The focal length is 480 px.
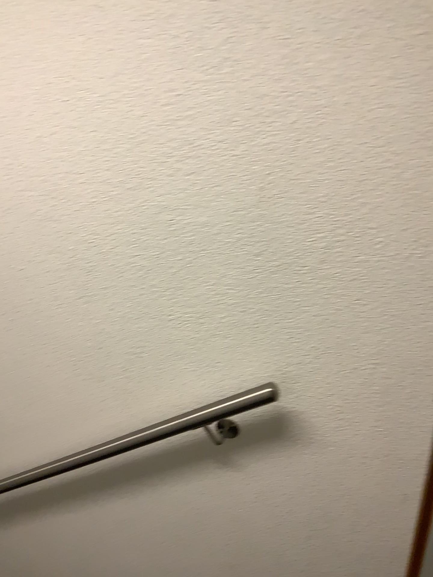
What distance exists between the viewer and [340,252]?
0.93 metres

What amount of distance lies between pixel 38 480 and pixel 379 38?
1473 mm

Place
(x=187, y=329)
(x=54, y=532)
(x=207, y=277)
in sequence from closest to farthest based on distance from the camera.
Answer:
1. (x=207, y=277)
2. (x=187, y=329)
3. (x=54, y=532)

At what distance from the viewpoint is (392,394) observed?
1.02 m

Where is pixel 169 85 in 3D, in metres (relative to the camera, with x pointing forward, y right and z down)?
(0.91, -0.09, -0.37)

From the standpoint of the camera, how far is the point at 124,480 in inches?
53.7

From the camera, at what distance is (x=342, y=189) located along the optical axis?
0.88m

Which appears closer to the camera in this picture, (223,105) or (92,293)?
(223,105)

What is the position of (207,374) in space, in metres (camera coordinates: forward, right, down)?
(1.15, -0.02, 0.22)

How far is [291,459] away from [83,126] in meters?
0.89

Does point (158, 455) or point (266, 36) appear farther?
point (158, 455)

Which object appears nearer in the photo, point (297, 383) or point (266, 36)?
point (266, 36)

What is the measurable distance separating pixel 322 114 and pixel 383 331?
0.44 metres

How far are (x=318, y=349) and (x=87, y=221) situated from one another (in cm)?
59

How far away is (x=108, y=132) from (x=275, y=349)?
0.58 m

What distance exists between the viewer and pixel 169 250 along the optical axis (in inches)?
41.3

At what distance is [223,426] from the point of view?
116 cm

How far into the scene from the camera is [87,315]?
1.17 metres

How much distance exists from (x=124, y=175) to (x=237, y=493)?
0.85m

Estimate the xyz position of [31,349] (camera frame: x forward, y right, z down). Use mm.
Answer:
(1273, -488, 178)

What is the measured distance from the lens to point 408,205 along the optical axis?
34.0 inches

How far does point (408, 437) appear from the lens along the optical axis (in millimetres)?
1040

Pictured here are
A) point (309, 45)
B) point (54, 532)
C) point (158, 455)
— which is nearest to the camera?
point (309, 45)
